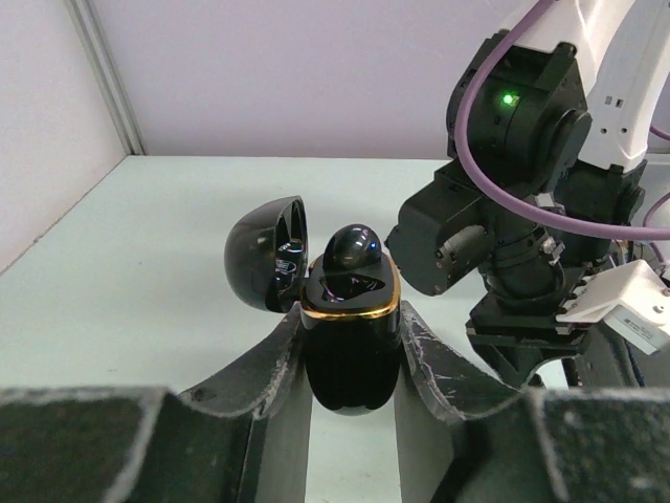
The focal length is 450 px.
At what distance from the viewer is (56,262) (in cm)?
64.5

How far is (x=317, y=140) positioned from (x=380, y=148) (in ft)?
0.40

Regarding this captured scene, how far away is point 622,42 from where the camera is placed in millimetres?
391

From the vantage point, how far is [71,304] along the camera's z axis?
1.889 feet

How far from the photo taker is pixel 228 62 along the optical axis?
79.6 centimetres

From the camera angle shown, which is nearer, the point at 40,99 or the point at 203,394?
the point at 203,394

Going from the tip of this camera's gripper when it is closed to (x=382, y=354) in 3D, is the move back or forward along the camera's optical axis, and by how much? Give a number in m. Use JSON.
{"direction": "back", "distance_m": 0.053}

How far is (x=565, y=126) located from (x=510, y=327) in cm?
16.2

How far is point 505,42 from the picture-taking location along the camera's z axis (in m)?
0.28

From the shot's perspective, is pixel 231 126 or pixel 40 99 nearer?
pixel 40 99

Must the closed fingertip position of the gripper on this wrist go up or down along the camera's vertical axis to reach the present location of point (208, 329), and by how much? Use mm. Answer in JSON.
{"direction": "down", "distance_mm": 70}

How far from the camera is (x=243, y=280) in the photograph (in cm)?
9.3

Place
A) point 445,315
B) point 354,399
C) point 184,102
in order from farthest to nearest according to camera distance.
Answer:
point 184,102
point 445,315
point 354,399

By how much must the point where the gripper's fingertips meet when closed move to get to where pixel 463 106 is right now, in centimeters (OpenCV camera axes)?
(7.5, -11.2, 13.4)

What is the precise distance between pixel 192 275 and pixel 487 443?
0.59 meters

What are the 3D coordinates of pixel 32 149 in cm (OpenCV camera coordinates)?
(-45.2, -15.3, 69.9)

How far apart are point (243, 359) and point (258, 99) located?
2.629ft

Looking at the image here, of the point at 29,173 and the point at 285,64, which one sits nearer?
the point at 29,173

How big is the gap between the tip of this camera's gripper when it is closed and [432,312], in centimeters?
38.3

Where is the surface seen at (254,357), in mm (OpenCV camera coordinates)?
(-17, 23, 97)

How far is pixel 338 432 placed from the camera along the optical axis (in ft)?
1.35

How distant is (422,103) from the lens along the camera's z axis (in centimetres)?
78.5

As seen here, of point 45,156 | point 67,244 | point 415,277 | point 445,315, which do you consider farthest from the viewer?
point 45,156

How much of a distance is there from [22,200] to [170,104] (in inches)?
12.20

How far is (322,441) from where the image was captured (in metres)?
0.41

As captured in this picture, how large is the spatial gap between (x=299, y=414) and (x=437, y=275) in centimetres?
21.6

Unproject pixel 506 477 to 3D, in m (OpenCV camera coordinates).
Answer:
(0.015, 0.020, 0.039)
